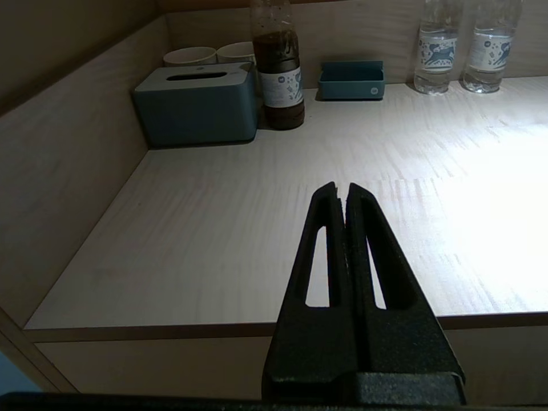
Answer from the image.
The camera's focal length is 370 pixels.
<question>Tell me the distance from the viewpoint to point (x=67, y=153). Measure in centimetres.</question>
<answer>40 cm.</answer>
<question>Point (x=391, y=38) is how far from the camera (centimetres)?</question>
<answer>64 cm.</answer>
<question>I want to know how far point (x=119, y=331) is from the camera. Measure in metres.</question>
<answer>0.33 m.</answer>
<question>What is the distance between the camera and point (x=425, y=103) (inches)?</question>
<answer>24 in.</answer>
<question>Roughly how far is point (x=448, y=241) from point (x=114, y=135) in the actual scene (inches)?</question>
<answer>16 in.</answer>
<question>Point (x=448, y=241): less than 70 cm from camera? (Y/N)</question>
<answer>Y.</answer>
